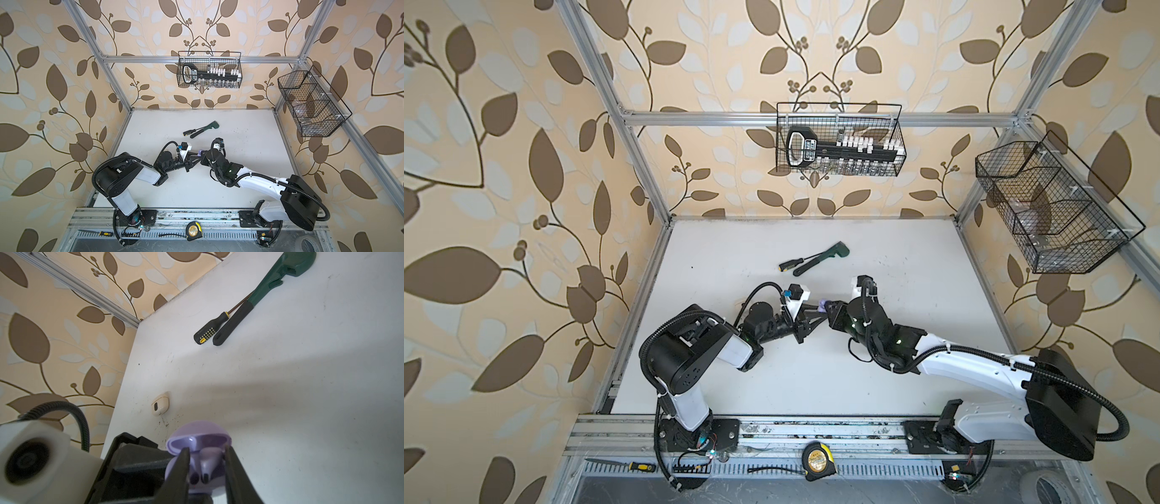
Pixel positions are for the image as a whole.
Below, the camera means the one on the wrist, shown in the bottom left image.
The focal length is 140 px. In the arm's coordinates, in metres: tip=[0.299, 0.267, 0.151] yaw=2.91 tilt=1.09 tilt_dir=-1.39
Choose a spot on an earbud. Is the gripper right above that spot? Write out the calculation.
Earbud: at (209, 462)
Where the gripper would land: (208, 454)
Error right in the picture ≈ 0.000 m
Error up in the picture ≈ -0.005 m
Picture right, in the arm's axes = (cos(yaw), sin(yaw)) = (cos(2.91), sin(2.91)) = (-0.973, 0.230)
Picture up, in the arm's axes = (-sin(yaw), cos(yaw)) = (-0.230, -0.973)
Move = error right × picture right + error up × picture up = 0.000 × (-0.973, 0.230) + (-0.005) × (-0.230, -0.973) = (0.001, 0.005) m
Goal = tip + move = (0.299, 0.267) + (0.001, 0.005) = (0.300, 0.272) m
Length of the move = √(0.001² + 0.005²) = 0.005 m
Lined up (within 0.02 m)? 0.005 < 0.02, so yes
